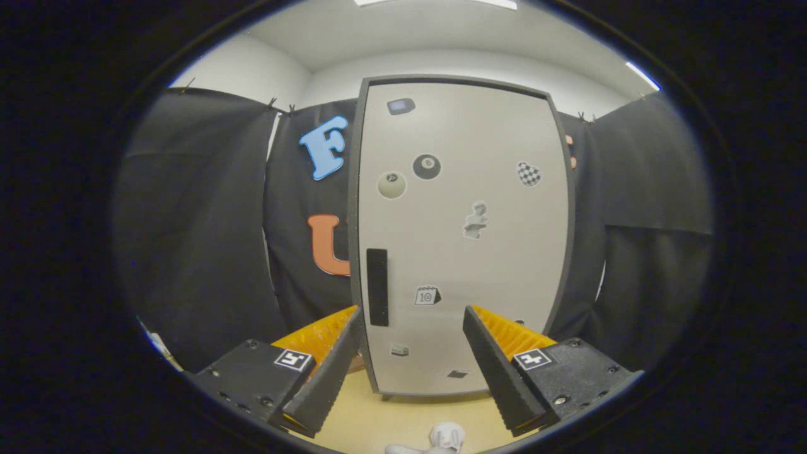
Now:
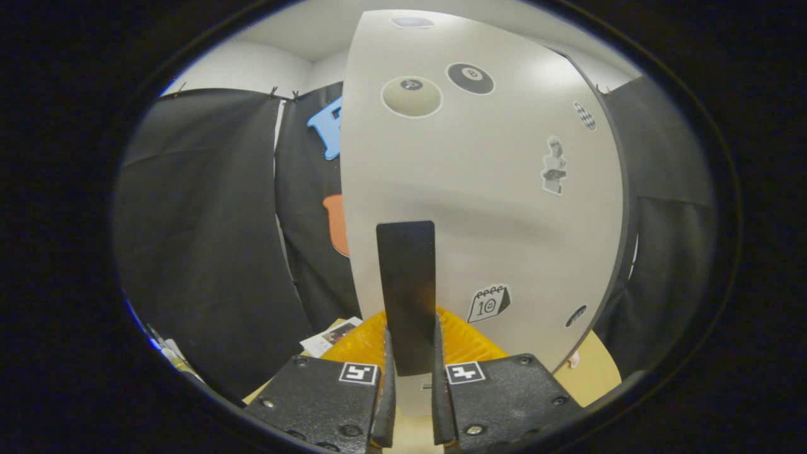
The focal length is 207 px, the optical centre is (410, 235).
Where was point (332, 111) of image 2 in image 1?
[324, 131]
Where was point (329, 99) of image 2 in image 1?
[323, 119]
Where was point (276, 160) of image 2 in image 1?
[267, 172]
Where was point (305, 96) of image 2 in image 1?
[300, 111]
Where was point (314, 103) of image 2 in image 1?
[308, 120]
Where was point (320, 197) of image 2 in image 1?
[305, 214]
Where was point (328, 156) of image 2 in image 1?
[316, 177]
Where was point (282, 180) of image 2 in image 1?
[271, 193]
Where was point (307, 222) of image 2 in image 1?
[292, 237]
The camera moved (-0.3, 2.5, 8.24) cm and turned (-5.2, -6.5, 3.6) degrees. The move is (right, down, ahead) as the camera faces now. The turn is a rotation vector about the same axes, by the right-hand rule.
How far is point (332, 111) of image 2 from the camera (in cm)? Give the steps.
Same point in image 1: (324, 131)
Lens distortion: too large to triangulate
Depth: about 80.3 cm
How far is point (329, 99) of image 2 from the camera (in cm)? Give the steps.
Same point in image 1: (323, 119)
Lens distortion: too large to triangulate
Depth: about 80.1 cm
